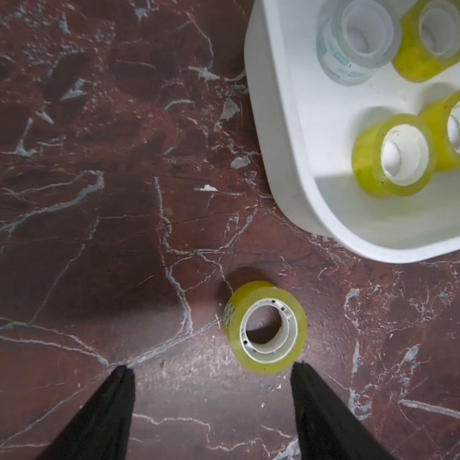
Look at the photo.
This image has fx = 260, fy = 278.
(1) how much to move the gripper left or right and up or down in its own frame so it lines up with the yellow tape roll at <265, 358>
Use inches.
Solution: Go 1.2 in right and 1.8 in down.
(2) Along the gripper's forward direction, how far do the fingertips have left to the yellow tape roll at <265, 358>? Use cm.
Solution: Around 4.2 cm forward.
